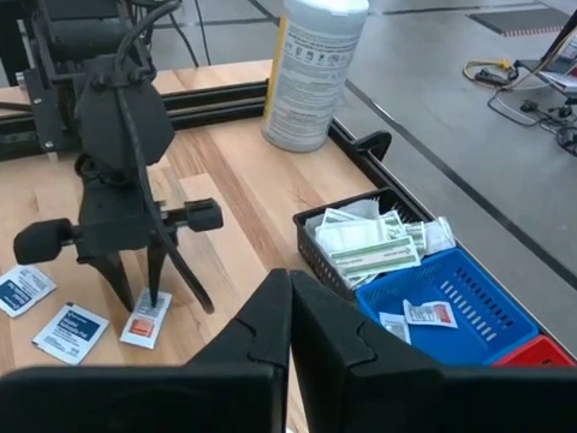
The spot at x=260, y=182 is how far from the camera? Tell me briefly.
Depth: 555 millimeters.
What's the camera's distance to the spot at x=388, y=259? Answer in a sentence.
The depth is 426 millimeters.
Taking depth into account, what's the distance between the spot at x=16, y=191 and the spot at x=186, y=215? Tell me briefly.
~255 millimeters
